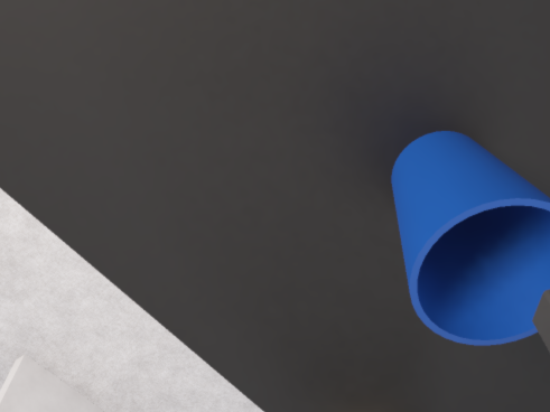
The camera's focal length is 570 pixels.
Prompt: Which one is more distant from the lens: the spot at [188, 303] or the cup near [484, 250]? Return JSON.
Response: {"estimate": "spot at [188, 303]"}

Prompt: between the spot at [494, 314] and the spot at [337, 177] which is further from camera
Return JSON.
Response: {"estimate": "spot at [337, 177]"}

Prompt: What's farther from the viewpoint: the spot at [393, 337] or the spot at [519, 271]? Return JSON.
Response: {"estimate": "spot at [393, 337]"}

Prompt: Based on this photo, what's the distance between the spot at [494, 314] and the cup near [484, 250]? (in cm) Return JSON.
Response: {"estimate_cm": 3.9}

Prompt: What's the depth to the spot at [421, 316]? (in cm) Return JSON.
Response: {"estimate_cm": 24.0}

